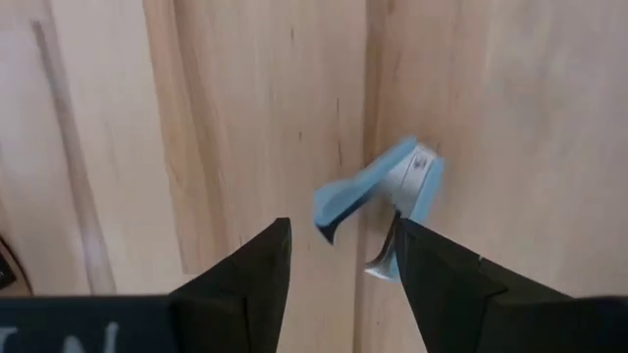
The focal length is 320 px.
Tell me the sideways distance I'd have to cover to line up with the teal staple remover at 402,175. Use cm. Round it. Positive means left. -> -3
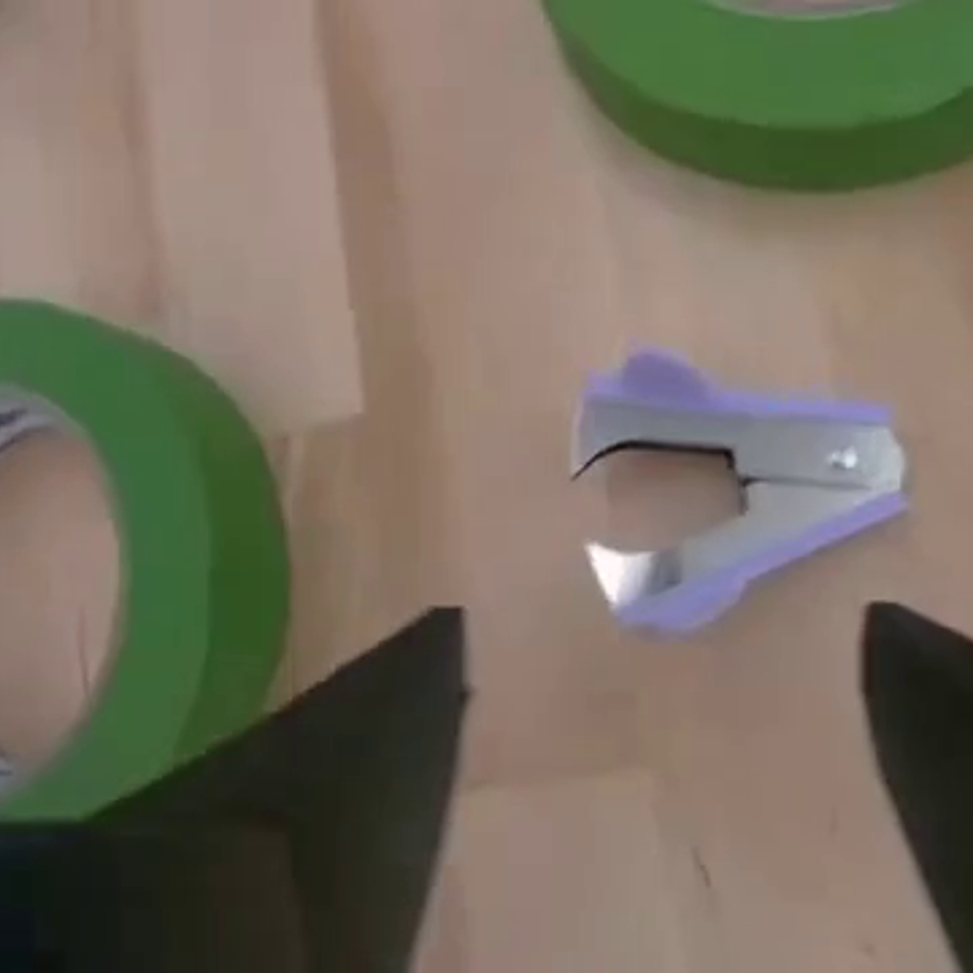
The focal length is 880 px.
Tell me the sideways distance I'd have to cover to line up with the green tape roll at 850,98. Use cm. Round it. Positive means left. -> -3
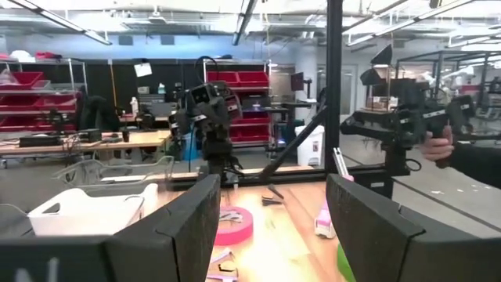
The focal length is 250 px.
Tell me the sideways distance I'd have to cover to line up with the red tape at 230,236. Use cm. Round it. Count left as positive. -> 5
